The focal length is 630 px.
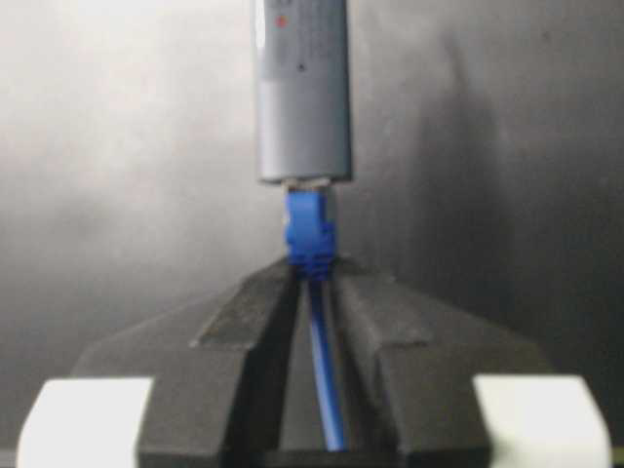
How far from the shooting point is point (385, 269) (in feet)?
0.726

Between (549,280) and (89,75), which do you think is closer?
(549,280)

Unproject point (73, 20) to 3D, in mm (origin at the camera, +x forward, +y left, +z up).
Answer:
(284, 105, 100)

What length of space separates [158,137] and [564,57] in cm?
15.9

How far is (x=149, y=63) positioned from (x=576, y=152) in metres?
0.173

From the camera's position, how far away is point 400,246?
0.731 feet

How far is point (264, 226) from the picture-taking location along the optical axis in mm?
235

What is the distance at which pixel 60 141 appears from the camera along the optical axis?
0.264 metres

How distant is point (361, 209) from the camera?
0.230 m

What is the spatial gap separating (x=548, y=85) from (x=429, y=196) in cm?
6.1

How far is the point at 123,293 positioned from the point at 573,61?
18.7 cm

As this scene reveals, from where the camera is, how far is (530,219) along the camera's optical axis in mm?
217

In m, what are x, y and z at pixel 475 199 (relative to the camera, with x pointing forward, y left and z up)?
(0.223, -0.059, 0.015)

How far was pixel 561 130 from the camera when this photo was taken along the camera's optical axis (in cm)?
22.6

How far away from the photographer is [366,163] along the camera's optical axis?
0.772 feet

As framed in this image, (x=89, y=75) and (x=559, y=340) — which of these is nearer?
(x=559, y=340)

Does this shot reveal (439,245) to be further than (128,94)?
No

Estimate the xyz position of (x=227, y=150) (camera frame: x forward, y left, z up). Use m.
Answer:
(0.248, 0.031, 0.036)

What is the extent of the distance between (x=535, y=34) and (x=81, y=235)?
0.625 ft

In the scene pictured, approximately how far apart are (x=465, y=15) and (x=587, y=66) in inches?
1.96

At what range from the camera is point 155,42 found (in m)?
0.271
